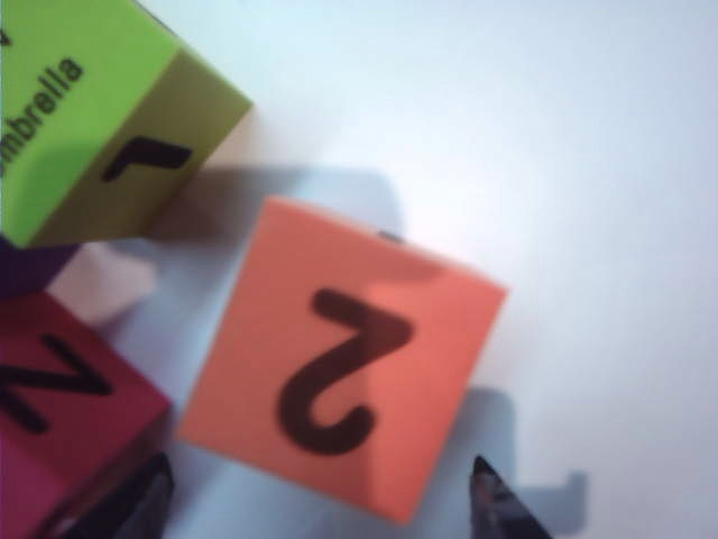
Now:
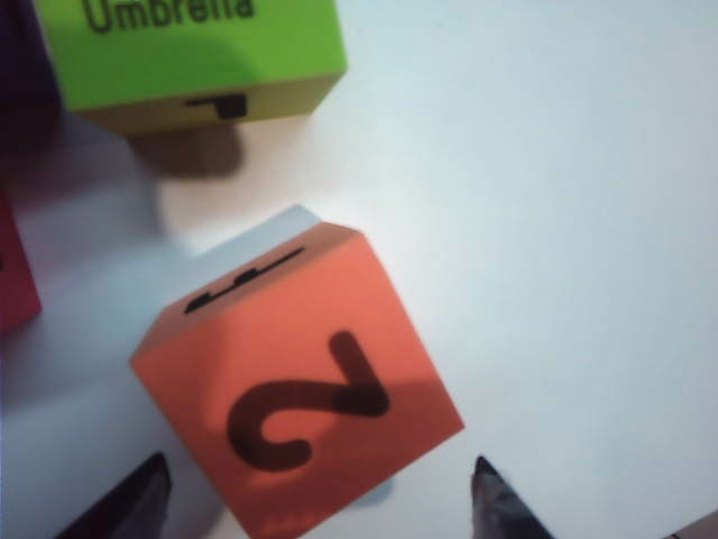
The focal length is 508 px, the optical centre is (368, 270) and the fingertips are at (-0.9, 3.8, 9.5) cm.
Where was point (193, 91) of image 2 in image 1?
[85, 166]
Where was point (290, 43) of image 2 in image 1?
[122, 67]
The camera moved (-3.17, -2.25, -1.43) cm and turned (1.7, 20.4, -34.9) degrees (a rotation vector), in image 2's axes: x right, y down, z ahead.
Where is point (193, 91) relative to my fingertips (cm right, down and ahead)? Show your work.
Match in image 1: (85, 166)
Lens distortion: small
Corrected for the turn = (85, 166) rotated by (-1.7, -20.4, 34.9) degrees = (-49, -91)
Shift in x = -49 - 193 = -242 px
Pixels from centre = -49 - 368 = -417 px
Depth = (focal length * move right - pixels from centre * move ahead) / shift = (508 * (-3.17) - (-417) * (-1.43)) / (-242) = (-1610.36 - 596.31) / (-242) = -2206.67 / (-242) = 9.1 cm
Right of the camera = (x - centre x) * depth / focal length = (193 - 368) * 9.1 / 508 = -3.1 cm
Down from the camera = (y - centre y) * depth / focal length = (91 - 270) * 9.1 / 508 = -3.2 cm
Offset = (right, down, depth) - fingertips = (-3.1, -3.2, 9.1) - (-0.9, 3.8, 9.5) = (-2.2, -7.0, -0.4) cm
Would the fingertips close on that exact spot? no
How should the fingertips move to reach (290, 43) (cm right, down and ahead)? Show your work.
Match in image 1: (122, 67)
Lens distortion: small
Corrected for the turn = (122, 67) rotated by (-1.7, -20.4, 34.9) degrees = (75, -142)
Shift in x = 75 - 290 = -215 px
Pixels from centre = 75 - 368 = -293 px
Depth = (focal length * move right - pixels from centre * move ahead) / shift = (508 * (-3.17) - (-293) * (-1.43)) / (-215) = (-1610.36 - 418.99) / (-215) = -2029.35 / (-215) = 9.4 cm
Right of the camera = (x - centre x) * depth / focal length = (290 - 368) * 9.4 / 508 = -1.4 cm
Down from the camera = (y - centre y) * depth / focal length = (43 - 270) * 9.4 / 508 = -4.2 cm
Offset = (right, down, depth) - fingertips = (-1.4, -4.2, 9.4) - (-0.9, 3.8, 9.5) = (-0.5, -8.0, -0.1) cm
Would the fingertips close on that exact spot? no
